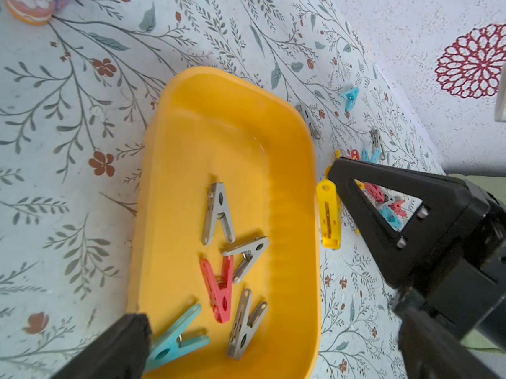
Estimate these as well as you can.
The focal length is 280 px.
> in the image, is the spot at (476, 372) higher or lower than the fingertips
The spot at (476, 372) is lower in the image.
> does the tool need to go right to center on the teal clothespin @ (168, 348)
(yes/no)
no
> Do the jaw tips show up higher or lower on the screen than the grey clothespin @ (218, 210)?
In the camera image, the jaw tips appear lower than the grey clothespin @ (218, 210).
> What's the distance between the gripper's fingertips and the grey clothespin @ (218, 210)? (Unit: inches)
The grey clothespin @ (218, 210) is 7 inches away.
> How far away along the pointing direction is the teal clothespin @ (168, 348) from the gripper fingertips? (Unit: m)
Approx. 0.07 meters.
